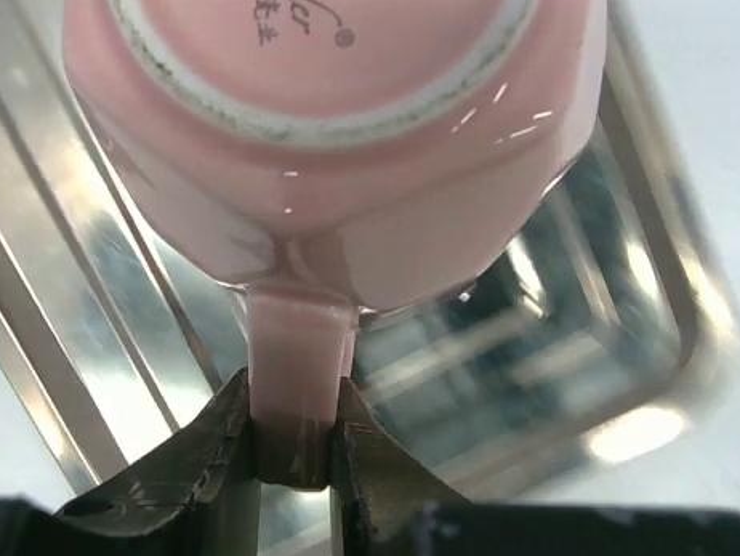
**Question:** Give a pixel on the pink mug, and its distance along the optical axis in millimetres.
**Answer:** (338, 98), 87 mm

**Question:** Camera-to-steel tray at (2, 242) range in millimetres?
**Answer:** 225 mm

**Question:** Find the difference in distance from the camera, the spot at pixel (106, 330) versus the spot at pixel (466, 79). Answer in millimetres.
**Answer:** 145 mm

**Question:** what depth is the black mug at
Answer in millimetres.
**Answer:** I can't spot any black mug.

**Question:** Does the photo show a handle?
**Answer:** Yes

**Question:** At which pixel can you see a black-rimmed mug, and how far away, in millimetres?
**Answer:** I don't see any black-rimmed mug in this image.

